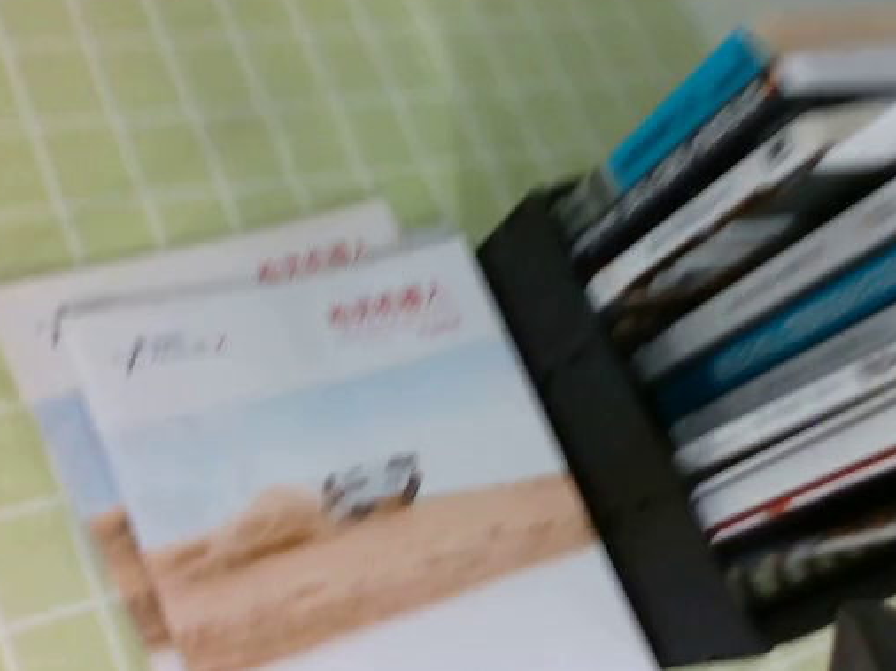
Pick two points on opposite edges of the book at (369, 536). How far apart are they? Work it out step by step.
Physical size ≈ 21.4 cm
Endpoints: (165, 610), (564, 467)
Size in the image = sqrt((564 - 165)^2 + (610 - 467)^2) = 424 px
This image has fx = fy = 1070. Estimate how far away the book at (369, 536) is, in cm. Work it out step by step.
Depth = focal length * physical size / size in the image = 1070 * 21.4 / 424 = 54.0 cm
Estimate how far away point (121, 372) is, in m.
0.49
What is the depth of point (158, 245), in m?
0.53
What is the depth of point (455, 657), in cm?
50.8
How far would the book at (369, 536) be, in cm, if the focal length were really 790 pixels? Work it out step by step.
Depth = focal length * physical size / size in the image = 790 * 21.4 / 424 = 39.9 cm
